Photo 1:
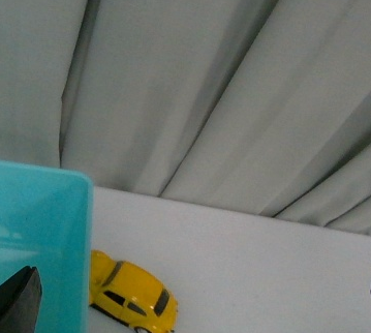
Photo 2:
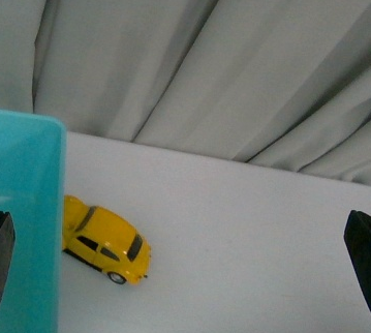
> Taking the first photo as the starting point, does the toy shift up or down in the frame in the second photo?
up
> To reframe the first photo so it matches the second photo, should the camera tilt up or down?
down
